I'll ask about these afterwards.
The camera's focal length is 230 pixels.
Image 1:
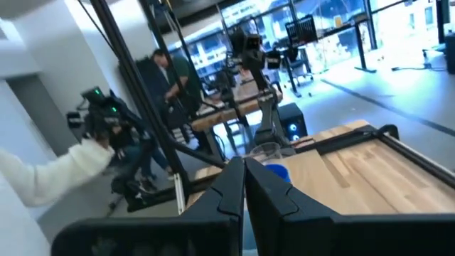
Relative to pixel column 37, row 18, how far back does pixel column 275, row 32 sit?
3.0 ft
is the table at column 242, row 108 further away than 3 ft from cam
yes
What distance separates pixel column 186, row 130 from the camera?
7.0 ft
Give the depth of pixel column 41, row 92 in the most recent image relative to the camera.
12.4 ft
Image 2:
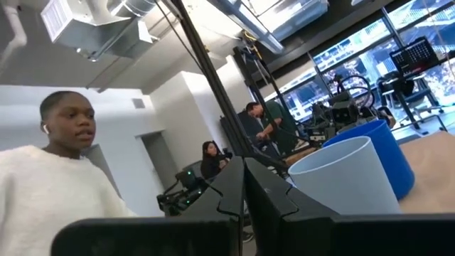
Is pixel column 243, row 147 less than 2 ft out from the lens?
no
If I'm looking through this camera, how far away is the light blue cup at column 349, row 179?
0.6 ft
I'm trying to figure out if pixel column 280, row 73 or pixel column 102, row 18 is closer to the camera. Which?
pixel column 102, row 18
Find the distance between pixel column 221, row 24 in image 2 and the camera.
11.6 ft
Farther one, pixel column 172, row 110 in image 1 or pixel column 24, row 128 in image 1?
pixel column 24, row 128 in image 1
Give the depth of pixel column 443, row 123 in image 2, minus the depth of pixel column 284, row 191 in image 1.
10.8 ft
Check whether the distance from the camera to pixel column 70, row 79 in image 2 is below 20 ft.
yes
